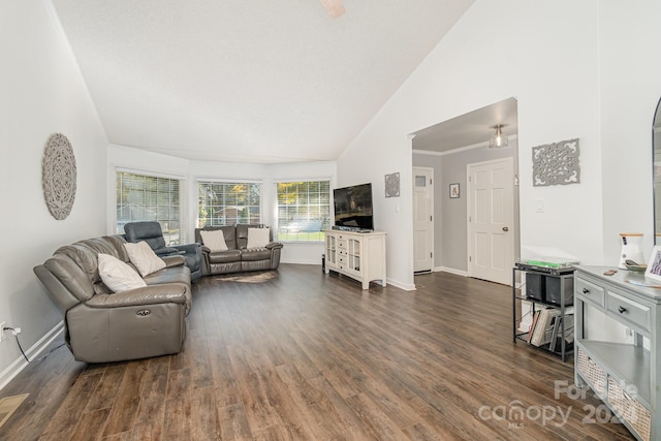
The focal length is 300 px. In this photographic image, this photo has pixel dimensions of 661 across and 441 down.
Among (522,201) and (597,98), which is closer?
(597,98)

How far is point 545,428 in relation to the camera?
156cm

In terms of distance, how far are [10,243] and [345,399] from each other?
260 cm

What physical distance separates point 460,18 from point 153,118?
428 centimetres

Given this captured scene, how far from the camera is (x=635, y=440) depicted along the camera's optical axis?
1479 mm

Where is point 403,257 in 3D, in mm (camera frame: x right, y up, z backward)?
(1082, -552, -4441)

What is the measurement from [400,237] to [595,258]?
7.95ft

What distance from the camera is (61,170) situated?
9.73ft

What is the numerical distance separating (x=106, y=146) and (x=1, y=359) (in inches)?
153

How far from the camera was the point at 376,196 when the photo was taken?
509 cm

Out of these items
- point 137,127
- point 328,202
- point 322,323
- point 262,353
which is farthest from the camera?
point 328,202

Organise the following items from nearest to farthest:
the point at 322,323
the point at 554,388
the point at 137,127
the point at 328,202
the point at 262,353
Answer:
the point at 554,388 → the point at 262,353 → the point at 322,323 → the point at 137,127 → the point at 328,202

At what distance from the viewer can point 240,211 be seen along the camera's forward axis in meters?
6.97

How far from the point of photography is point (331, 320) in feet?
10.4

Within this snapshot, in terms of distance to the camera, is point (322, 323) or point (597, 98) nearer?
point (597, 98)

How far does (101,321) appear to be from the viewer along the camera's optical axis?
2.20 m

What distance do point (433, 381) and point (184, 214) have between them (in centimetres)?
584

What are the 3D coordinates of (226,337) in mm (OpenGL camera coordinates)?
(-961, -1081, -2770)

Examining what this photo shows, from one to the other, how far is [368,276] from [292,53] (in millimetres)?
3155

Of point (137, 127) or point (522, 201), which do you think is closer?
point (522, 201)

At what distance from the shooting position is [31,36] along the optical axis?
2.42 meters

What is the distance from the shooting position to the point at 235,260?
5773 mm

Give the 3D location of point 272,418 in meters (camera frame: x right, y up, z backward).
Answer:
(-0.32, -1.09, -1.65)
